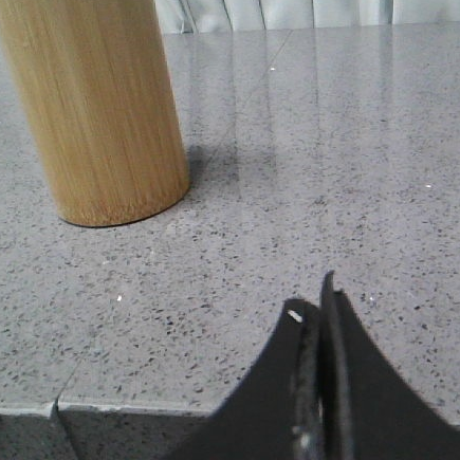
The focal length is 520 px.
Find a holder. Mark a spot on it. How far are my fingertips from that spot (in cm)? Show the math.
Where the fingertips would meet: pixel (320, 336), depth ≈ 11.7 cm
Holder: pixel (87, 93), depth ≈ 26.2 cm
Forward = object depth - fingertip depth = 26.2 - 11.7 = 14.5 cm
Right of the fingertips ≈ -11.3 cm
Down from the fingertips ≈ -8.2 cm
Total distance = sqrt(forward^2 + right^2 + down^2) = sqrt(14.5^2 + (-11.3)^2 + (-8.2)^2) = 20.1 cm
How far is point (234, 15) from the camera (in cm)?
74.1
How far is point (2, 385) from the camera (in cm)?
20.0
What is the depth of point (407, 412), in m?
0.071
